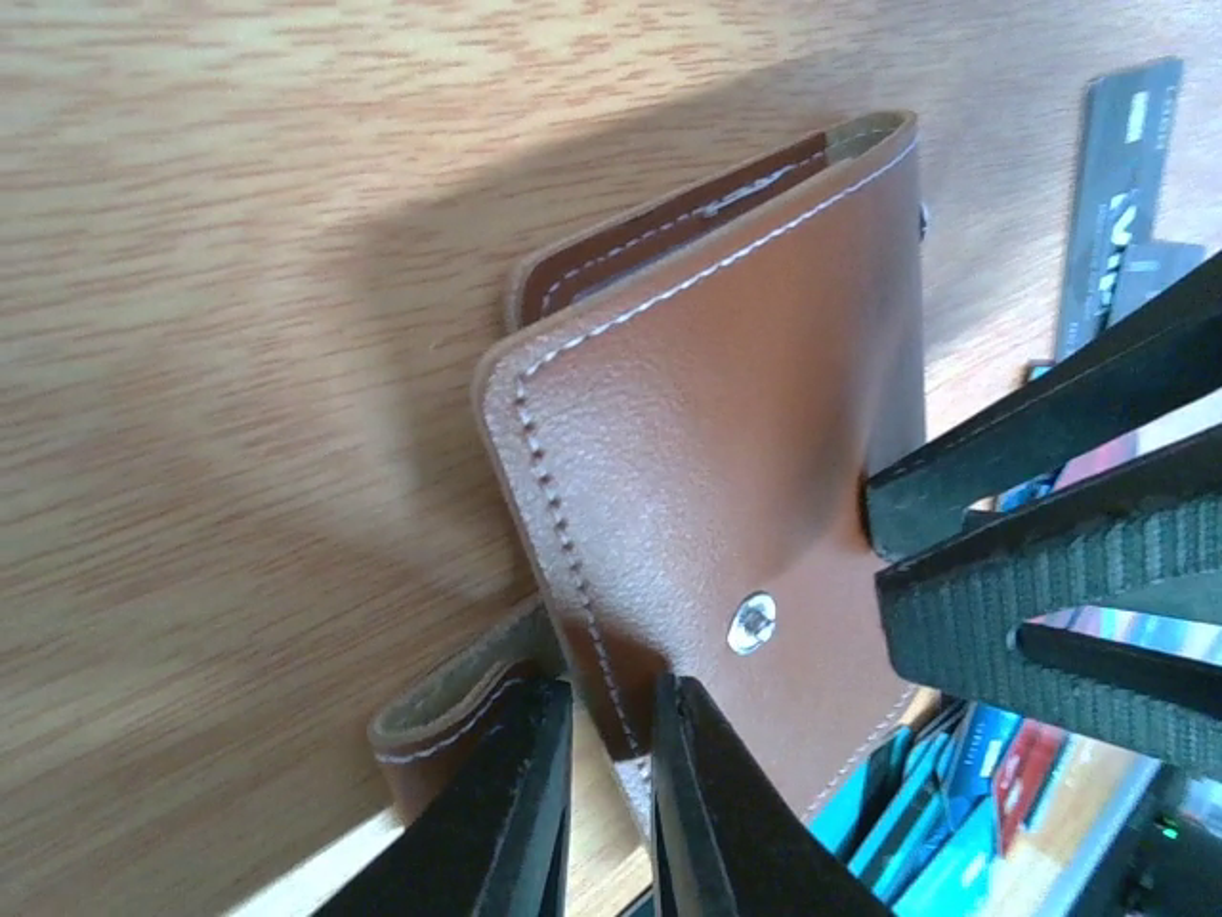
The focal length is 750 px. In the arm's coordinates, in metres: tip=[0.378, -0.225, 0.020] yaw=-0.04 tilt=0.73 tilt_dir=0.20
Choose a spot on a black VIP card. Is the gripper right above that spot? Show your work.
Black VIP card: at (1131, 104)
Spot straight below the gripper: (610, 717)
Gap right in the picture ≈ 0.164 m
Gap up in the picture ≈ 0.090 m
Picture right, in the arm's axes = (cos(yaw), sin(yaw)) = (cos(-0.04), sin(-0.04)) = (0.999, -0.040)
Picture up, in the arm's axes = (-sin(yaw), cos(yaw)) = (0.040, 0.999)
Move = gap right × picture right + gap up × picture up = 0.164 × (0.999, -0.040) + 0.090 × (0.040, 0.999) = (0.167, 0.083) m
New position = tip + move = (0.378, -0.225) + (0.167, 0.083) = (0.545, -0.142) m
Length of the move = √(0.167² + 0.083²) = 0.186 m
Lined up (within 0.02 m)? 0.186 ≥ 0.02, so no
